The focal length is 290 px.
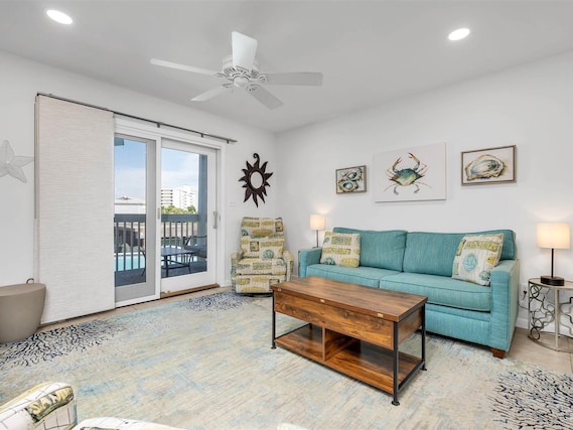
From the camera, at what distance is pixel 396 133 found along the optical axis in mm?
3684

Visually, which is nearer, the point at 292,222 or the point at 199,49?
the point at 199,49

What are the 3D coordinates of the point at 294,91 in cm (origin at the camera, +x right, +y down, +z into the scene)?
(10, -148, 345)

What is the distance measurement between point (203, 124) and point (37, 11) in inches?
85.1

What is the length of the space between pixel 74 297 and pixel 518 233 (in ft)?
14.9

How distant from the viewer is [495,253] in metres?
2.46

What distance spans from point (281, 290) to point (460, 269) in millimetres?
1646

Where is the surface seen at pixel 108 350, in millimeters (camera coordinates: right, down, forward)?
(-1437, 1099, 2362)

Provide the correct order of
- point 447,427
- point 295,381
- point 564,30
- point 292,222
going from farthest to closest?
1. point 292,222
2. point 564,30
3. point 295,381
4. point 447,427

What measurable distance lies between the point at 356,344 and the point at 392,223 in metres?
1.88

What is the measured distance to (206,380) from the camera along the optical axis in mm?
1955

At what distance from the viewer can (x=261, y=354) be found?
2285mm

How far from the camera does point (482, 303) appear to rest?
2.26m

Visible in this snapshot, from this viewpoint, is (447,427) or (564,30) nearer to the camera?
(447,427)

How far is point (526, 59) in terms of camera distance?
271 centimetres

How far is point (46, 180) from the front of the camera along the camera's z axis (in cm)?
284

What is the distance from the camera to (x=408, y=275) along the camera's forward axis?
292 centimetres

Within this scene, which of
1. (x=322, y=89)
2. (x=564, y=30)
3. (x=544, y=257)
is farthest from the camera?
(x=322, y=89)

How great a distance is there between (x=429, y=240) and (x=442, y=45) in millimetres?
1869

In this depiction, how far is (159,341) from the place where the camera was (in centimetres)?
253

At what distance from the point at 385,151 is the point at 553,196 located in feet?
5.81

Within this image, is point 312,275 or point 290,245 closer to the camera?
point 312,275

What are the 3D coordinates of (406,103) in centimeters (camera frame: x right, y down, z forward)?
(150, -139, 359)
